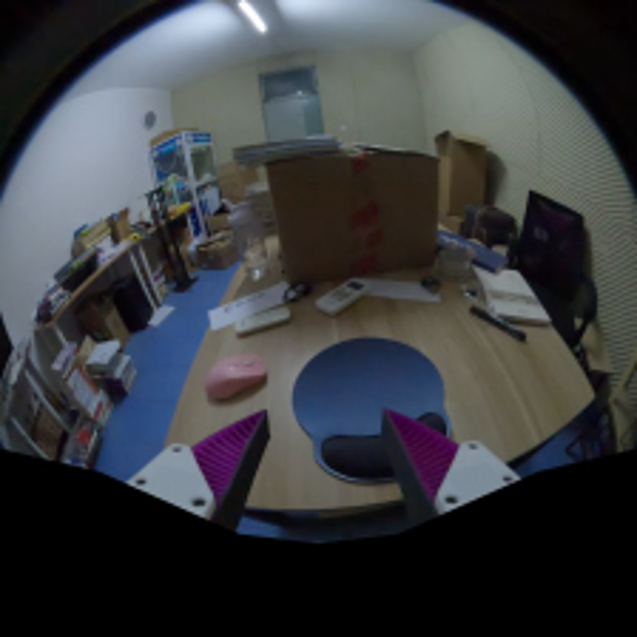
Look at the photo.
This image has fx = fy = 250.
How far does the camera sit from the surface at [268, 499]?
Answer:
The depth is 237 millimeters.
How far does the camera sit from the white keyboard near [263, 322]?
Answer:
The depth is 501 millimeters.
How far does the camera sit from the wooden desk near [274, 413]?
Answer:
The depth is 341 millimeters.
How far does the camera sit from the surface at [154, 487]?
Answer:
The depth is 58 millimeters.
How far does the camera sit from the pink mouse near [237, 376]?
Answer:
The depth is 372 millimeters.
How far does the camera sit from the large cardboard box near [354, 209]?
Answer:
The depth is 522 millimeters.
